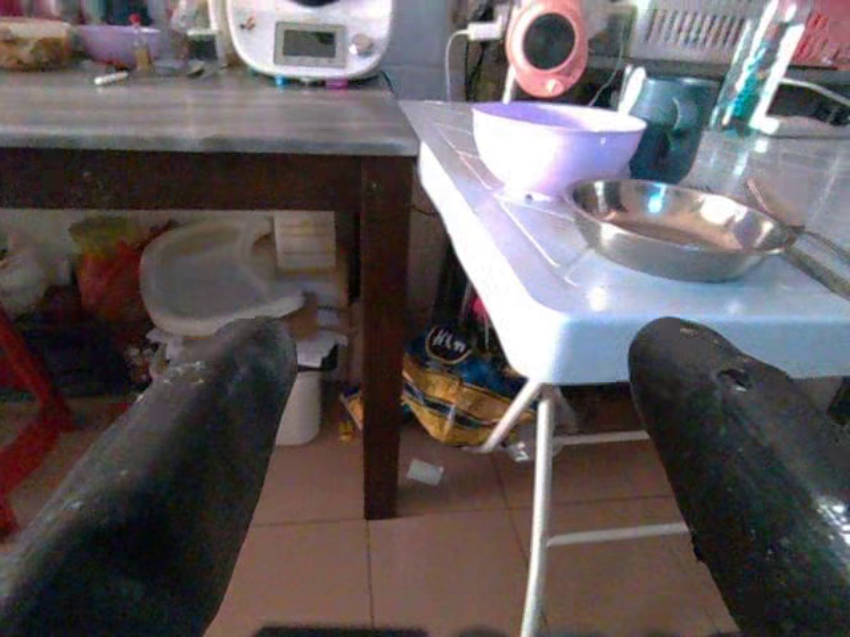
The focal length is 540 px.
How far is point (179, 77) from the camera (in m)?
0.89
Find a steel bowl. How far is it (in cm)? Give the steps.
Pixel: (668, 251)
Opposite edges: (575, 210), (773, 254)
Span in the image = √((773 - 575)² + (254 - 210)²) = 203 px
Real span ≈ 11.3 cm
Depth = focal length × real span / span in the image = 540 × 11.3 / 203 = 30.1 cm
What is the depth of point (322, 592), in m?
0.88
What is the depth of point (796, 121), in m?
0.84
